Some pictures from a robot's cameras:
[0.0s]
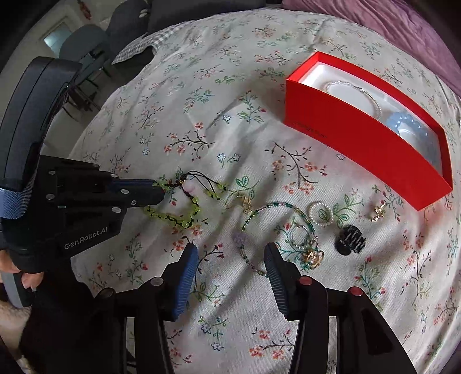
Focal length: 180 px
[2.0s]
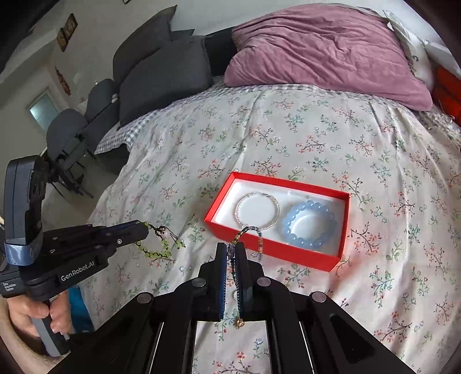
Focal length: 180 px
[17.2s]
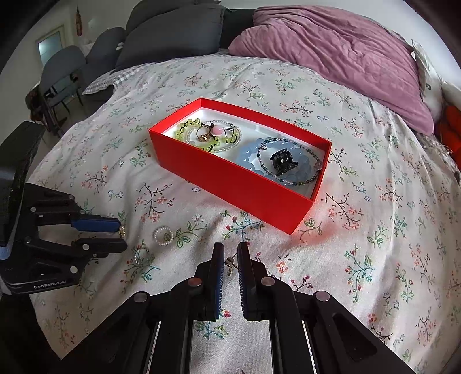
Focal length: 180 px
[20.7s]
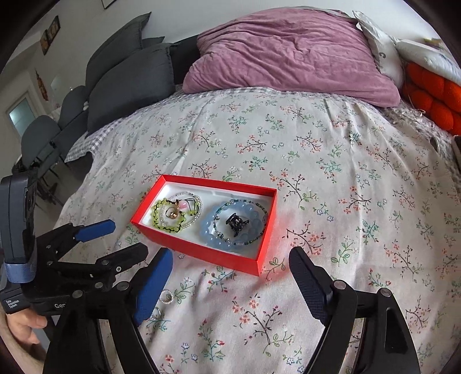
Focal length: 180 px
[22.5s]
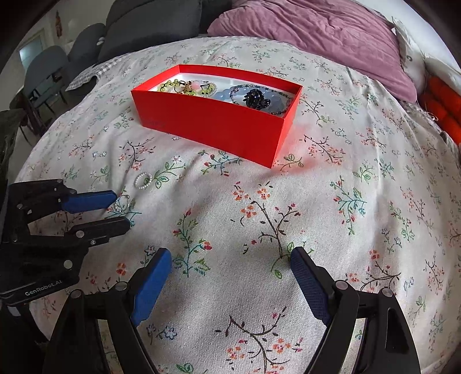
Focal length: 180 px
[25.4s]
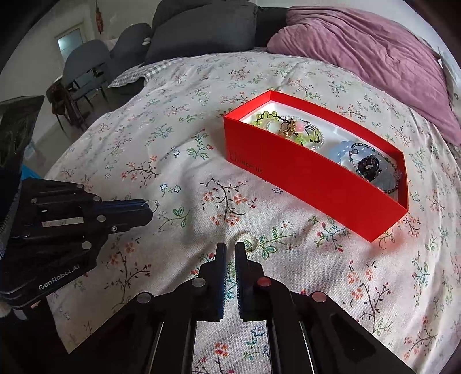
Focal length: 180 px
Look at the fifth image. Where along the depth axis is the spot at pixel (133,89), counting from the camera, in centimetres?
The distance between the lens and the spot at pixel (133,89) is 15.6 cm.
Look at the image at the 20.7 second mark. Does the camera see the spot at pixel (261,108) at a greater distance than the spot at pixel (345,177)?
yes
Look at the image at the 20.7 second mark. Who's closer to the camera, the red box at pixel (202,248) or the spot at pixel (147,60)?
Checking the red box at pixel (202,248) against the spot at pixel (147,60), the one with less depth is the red box at pixel (202,248).
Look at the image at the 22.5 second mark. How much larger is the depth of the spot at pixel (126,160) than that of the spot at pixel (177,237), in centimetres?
The distance from the camera to the spot at pixel (126,160) minus the distance to the spot at pixel (177,237) comes out to 3.7 cm.
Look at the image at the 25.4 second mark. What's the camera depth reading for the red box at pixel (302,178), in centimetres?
The distance from the camera to the red box at pixel (302,178) is 14.1 cm.
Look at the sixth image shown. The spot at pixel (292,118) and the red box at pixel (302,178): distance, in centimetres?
Straight-line distance, the spot at pixel (292,118) to the red box at pixel (302,178): 8.6 cm.
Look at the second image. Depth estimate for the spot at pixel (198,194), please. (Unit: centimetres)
The camera's distance to the spot at pixel (198,194) comes out to 33.8 cm.
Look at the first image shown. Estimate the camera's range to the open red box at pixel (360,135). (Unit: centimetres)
Measured from the camera, the open red box at pixel (360,135) is 11.0 cm away.
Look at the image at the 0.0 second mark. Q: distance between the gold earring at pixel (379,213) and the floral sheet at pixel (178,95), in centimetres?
Straight-line distance, the gold earring at pixel (379,213) to the floral sheet at pixel (178,95): 28.8 cm.
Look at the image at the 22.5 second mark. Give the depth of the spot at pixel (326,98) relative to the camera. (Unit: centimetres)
The camera depth at the spot at pixel (326,98) is 23.1 cm.
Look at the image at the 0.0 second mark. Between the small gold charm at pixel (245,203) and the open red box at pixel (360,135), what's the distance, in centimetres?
The actual distance between the small gold charm at pixel (245,203) and the open red box at pixel (360,135) is close to 11.6 cm.
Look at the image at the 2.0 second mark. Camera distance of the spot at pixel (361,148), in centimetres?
Measured from the camera, the spot at pixel (361,148) is 27.6 cm away.
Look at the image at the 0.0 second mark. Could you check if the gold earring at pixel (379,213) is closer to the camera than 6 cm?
no
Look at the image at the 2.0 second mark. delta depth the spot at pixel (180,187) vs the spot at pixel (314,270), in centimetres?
From the viewpoint, the spot at pixel (180,187) is farther than the spot at pixel (314,270) by approximately 16.5 cm.
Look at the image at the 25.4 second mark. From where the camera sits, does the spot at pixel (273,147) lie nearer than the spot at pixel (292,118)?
yes
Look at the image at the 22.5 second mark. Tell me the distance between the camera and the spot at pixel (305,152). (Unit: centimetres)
The camera's distance to the spot at pixel (305,152) comes out to 17.4 cm.
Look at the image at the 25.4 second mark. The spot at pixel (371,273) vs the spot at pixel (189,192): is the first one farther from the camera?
no
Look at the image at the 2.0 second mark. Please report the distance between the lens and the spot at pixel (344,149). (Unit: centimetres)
The camera's distance to the spot at pixel (344,149) comes out to 29.0 cm.
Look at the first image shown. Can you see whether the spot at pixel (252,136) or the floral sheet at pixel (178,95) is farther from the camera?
Comparing the floral sheet at pixel (178,95) and the spot at pixel (252,136), the more distant object is the floral sheet at pixel (178,95).
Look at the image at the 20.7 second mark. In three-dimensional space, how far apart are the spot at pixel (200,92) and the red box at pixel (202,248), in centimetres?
Measured point to point, the spot at pixel (200,92) and the red box at pixel (202,248) are 63.1 cm apart.
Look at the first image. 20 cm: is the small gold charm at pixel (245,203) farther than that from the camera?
no
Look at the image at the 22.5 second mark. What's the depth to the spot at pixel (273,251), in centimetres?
The spot at pixel (273,251) sits 12.1 cm from the camera.
